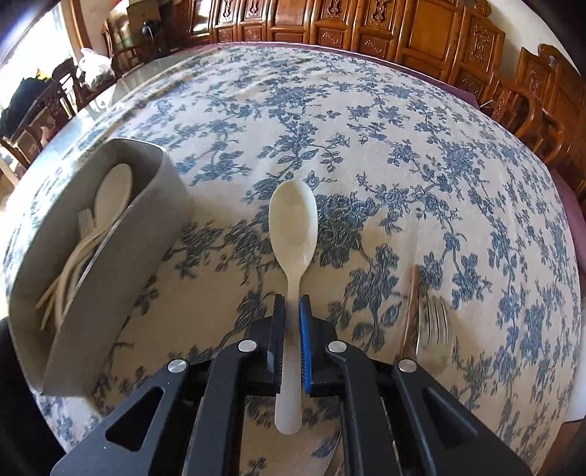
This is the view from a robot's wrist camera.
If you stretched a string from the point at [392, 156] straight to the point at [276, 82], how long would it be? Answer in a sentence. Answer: It's about 0.219 m.
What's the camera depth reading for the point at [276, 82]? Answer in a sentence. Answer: I'd estimate 0.277 m.
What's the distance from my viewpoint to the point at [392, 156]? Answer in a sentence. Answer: The camera is 0.193 m from the point at [392, 156].
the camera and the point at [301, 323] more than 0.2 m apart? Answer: No.
